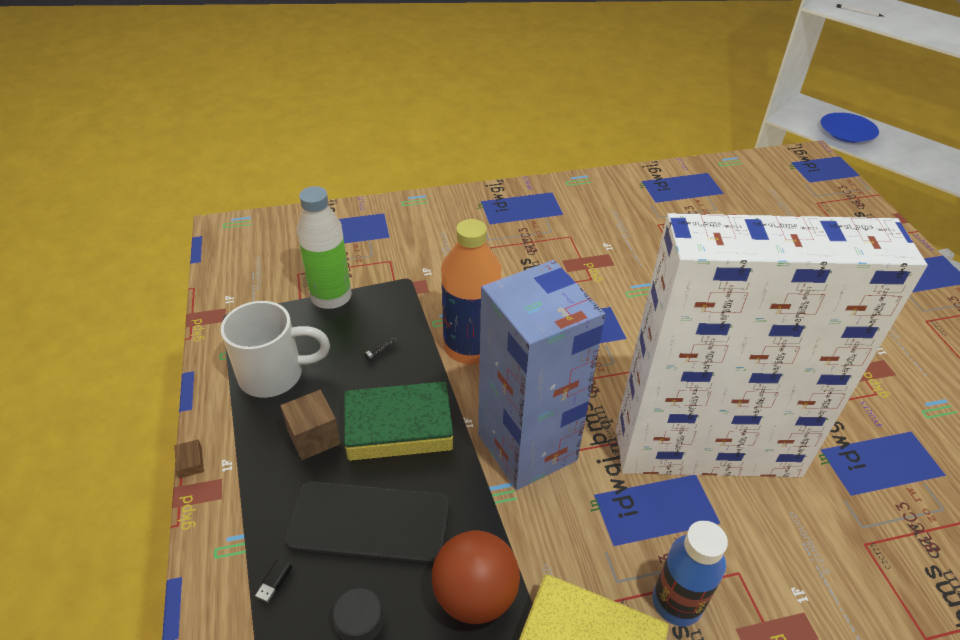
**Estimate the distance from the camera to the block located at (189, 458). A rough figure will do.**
~28 in.

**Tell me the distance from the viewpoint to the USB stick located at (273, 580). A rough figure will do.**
~25 in.

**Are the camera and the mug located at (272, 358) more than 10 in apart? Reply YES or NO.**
YES.

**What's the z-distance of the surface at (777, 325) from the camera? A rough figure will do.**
~23 in.

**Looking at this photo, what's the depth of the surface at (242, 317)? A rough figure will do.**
~31 in.

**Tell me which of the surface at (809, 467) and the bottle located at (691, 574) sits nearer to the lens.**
The bottle located at (691, 574).

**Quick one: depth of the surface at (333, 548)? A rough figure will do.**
~26 in.

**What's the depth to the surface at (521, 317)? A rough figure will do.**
~23 in.

